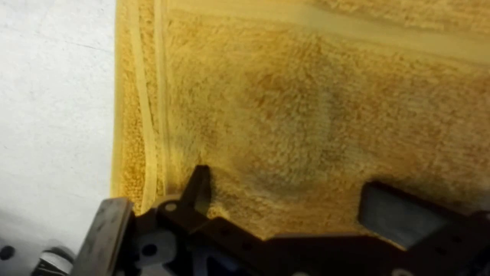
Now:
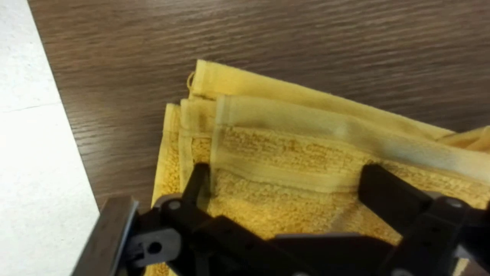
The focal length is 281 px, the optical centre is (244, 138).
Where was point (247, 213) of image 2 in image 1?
out of view
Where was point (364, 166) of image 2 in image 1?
out of view
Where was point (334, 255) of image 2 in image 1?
on the gripper
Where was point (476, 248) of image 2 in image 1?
on the gripper
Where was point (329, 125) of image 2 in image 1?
out of view
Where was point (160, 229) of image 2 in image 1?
on the gripper
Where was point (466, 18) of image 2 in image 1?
out of view
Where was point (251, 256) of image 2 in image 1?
on the gripper
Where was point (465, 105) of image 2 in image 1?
out of view
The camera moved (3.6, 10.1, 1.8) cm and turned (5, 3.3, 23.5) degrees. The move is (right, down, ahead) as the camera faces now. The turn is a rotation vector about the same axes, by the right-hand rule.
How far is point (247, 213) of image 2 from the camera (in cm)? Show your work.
Same point in image 1: out of view, so can't triangulate
Depth: about 14.8 cm
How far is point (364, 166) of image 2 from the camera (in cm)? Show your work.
Same point in image 1: out of view, so can't triangulate
Depth: about 14.0 cm
